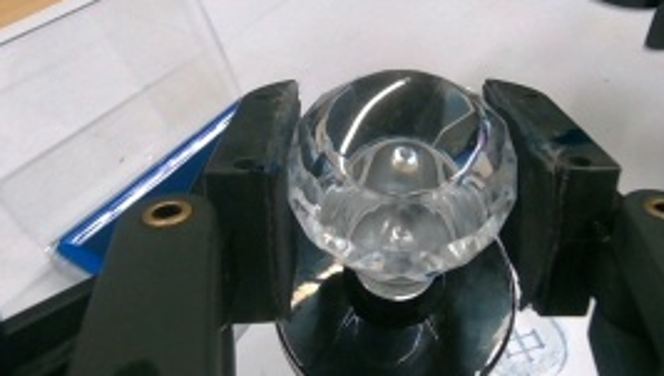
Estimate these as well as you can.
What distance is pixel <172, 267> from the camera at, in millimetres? 69 mm.
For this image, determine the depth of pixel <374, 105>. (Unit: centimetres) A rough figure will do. 10 cm.
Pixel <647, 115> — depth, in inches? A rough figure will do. 14 in.
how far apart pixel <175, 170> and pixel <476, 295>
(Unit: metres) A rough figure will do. 0.21 m.
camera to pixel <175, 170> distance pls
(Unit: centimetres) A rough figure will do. 28 cm.
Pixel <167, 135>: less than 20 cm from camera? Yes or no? No.
